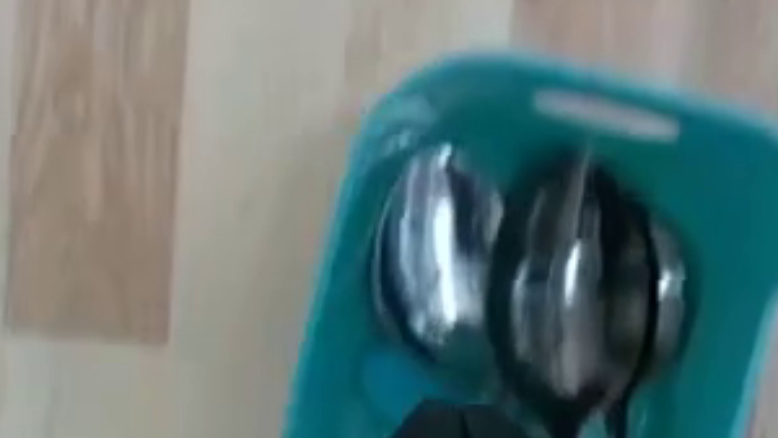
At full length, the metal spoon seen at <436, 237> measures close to 2.1 inches.
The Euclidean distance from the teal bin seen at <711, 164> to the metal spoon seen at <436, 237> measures 2.5 inches.
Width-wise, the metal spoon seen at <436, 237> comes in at 1.1 inches.
